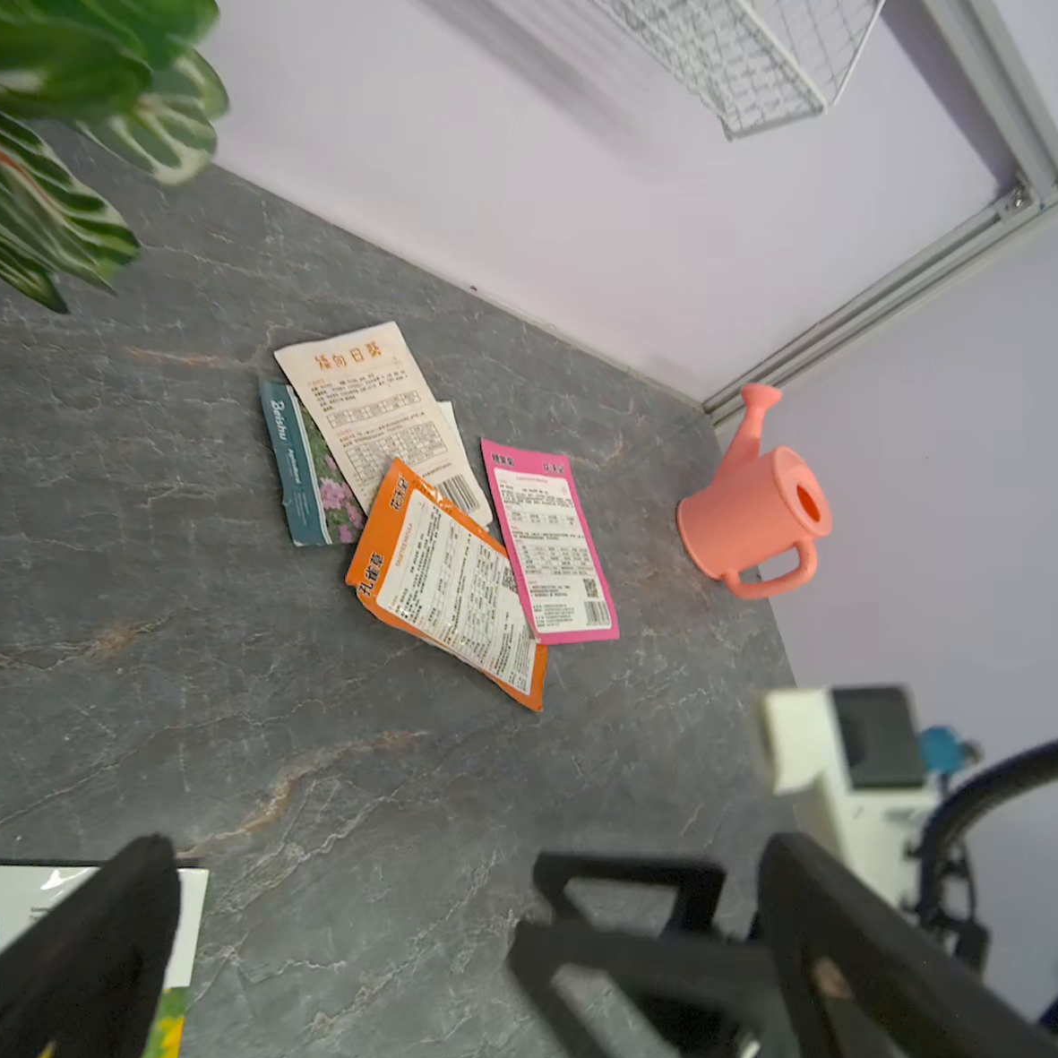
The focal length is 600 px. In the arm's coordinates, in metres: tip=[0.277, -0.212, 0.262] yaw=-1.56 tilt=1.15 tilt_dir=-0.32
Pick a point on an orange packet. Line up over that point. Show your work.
Orange packet: at (434, 576)
Where the gripper would land: (119, 920)
Offset right in the picture ≈ 0.147 m
Offset up in the picture ≈ 0.197 m
Picture right, in the arm's axes = (cos(yaw), sin(yaw)) = (cos(-1.56), sin(-1.56)) = (0.011, -1.000)
Picture up, in the arm's axes = (-sin(yaw), cos(yaw)) = (1.000, 0.011)
Move = offset right × picture right + offset up × picture up = 0.147 × (0.011, -1.000) + 0.197 × (1.000, 0.011) = (0.199, -0.145) m
Goal = tip + move = (0.277, -0.212) + (0.199, -0.145) = (0.476, -0.357) m
Length of the move = √(0.199² + (-0.145)²) = 0.246 m
Lined up before the move (within 0.02 m)? 0.246 ≥ 0.02, so no
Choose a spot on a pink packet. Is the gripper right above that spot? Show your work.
Pink packet: at (559, 572)
Where the gripper would land: (119, 920)
Offset right in the picture ≈ 0.278 m
Offset up in the picture ≈ 0.244 m
Picture right, in the arm's axes = (cos(yaw), sin(yaw)) = (cos(-1.56), sin(-1.56)) = (0.011, -1.000)
Picture up, in the arm's axes = (-sin(yaw), cos(yaw)) = (1.000, 0.011)
Move = offset right × picture right + offset up × picture up = 0.278 × (0.011, -1.000) + 0.244 × (1.000, 0.011) = (0.247, -0.275) m
Goal = tip + move = (0.277, -0.212) + (0.247, -0.275) = (0.524, -0.487) m
Length of the move = √(0.247² + (-0.275)²) = 0.370 m
Lined up (within 0.02 m)? 0.370 ≥ 0.02, so no
